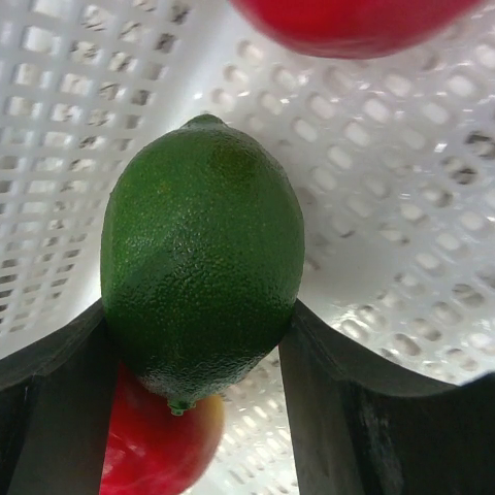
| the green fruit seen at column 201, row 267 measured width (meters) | 0.062 |
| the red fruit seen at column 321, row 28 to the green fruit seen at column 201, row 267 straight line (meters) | 0.061 |
